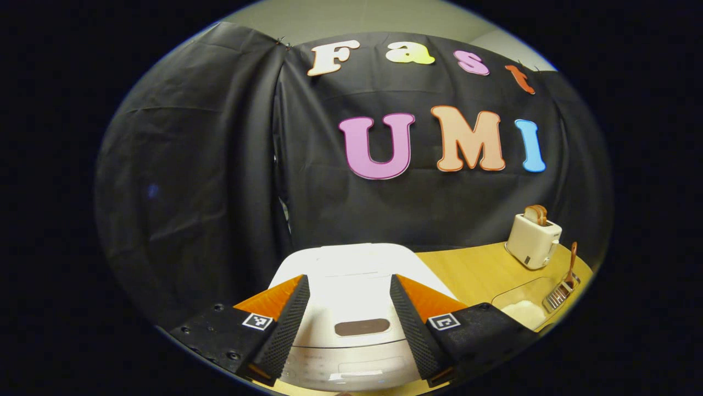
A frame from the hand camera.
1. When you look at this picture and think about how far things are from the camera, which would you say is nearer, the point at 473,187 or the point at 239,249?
the point at 239,249
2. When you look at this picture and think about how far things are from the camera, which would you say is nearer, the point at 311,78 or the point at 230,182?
the point at 230,182
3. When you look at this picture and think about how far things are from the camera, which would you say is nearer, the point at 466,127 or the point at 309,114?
the point at 466,127
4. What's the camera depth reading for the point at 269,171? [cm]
around 60.8 centimeters
